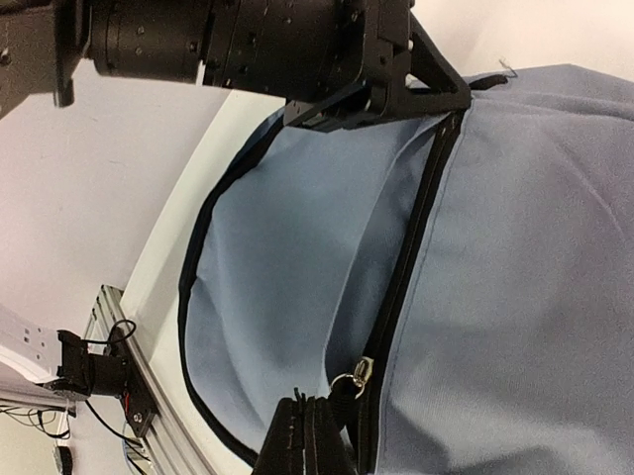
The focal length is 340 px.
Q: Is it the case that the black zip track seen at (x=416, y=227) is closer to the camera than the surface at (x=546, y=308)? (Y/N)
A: N
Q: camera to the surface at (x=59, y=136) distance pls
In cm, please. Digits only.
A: 41.7
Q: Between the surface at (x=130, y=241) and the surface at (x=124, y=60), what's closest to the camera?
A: surface at (x=124, y=60)
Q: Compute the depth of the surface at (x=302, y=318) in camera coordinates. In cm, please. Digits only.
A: 19.2
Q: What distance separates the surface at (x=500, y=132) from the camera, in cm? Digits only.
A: 15.4
